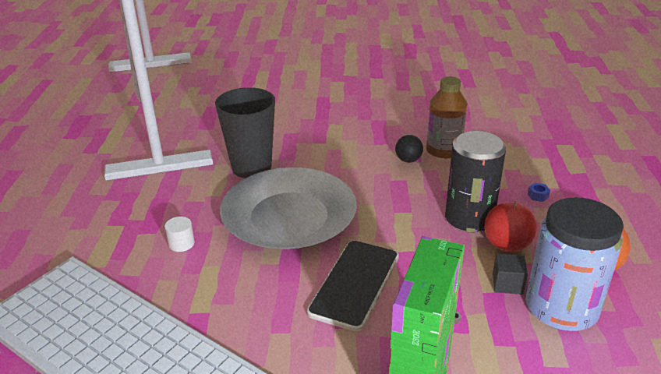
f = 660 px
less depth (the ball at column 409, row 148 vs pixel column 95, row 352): Pixel column 95, row 352
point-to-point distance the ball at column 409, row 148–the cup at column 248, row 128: 24.3 cm
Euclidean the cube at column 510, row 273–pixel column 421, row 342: 25.7 cm
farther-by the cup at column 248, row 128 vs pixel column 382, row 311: 16.7 cm
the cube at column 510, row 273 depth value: 75.9 cm
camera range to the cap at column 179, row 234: 83.2 cm
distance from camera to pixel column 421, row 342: 54.1 cm
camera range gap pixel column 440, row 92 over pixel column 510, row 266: 21.7 cm
